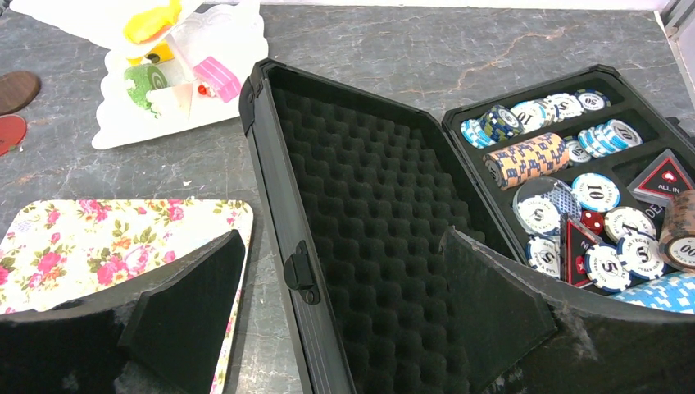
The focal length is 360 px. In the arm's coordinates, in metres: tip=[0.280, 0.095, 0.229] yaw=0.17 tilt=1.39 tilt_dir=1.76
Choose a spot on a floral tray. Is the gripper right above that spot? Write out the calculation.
Floral tray: pixel (78, 245)
Going straight down, the gripper lands at: (355, 284)
Offset right in the picture ≈ -0.332 m
Offset up in the picture ≈ 0.093 m
Picture right, in the arm's axes = (cos(yaw), sin(yaw)) = (cos(0.17), sin(0.17)) = (0.986, 0.169)
Picture up, in the arm's axes = (-sin(yaw), cos(yaw)) = (-0.169, 0.986)
Move = offset right × picture right + offset up × picture up = -0.332 × (0.986, 0.169) + 0.093 × (-0.169, 0.986) = (-0.343, 0.036) m
Goal = tip + move = (0.280, 0.095) + (-0.343, 0.036) = (-0.063, 0.131) m
Distance to move = √((-0.343)² + 0.036²) = 0.345 m
Lined up (within 0.02 m)? 0.345 ≥ 0.02, so no
